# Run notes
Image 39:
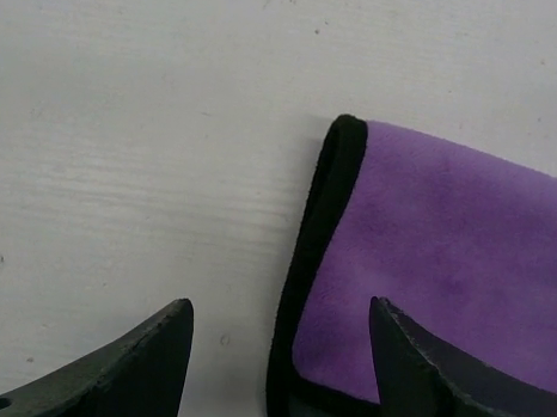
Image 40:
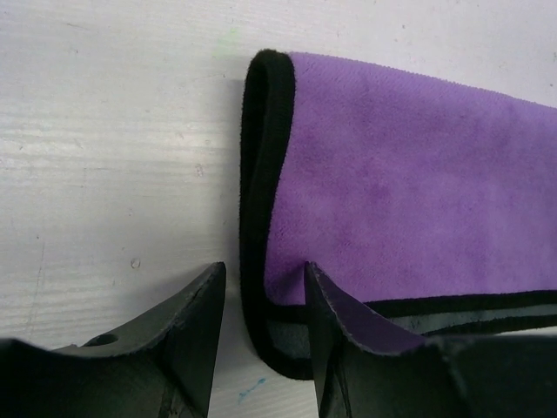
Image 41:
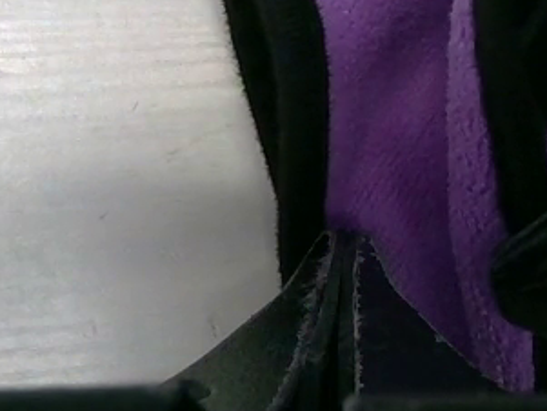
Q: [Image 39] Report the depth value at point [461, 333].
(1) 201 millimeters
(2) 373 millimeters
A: (1) 201 millimeters
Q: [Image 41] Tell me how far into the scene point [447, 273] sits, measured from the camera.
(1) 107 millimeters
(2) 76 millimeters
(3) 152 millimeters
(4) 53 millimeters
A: (3) 152 millimeters
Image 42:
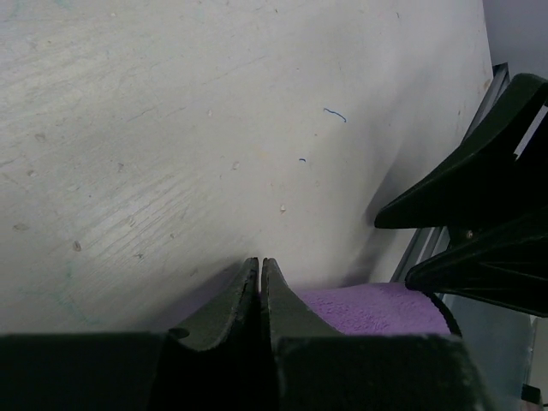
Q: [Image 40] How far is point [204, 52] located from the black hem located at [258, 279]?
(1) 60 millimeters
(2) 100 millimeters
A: (2) 100 millimeters
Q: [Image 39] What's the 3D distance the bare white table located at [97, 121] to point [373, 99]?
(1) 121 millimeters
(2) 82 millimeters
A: (1) 121 millimeters
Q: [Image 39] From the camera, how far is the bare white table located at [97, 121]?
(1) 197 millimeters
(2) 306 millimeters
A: (1) 197 millimeters
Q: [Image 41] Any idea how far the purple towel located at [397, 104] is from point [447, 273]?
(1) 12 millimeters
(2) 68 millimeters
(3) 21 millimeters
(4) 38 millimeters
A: (4) 38 millimeters
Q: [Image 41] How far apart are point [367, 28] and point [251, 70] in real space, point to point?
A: 25 millimeters
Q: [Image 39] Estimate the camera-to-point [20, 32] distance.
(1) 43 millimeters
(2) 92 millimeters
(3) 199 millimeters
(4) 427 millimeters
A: (3) 199 millimeters
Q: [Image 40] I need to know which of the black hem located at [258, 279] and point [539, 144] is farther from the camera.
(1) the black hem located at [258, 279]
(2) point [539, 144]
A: (2) point [539, 144]
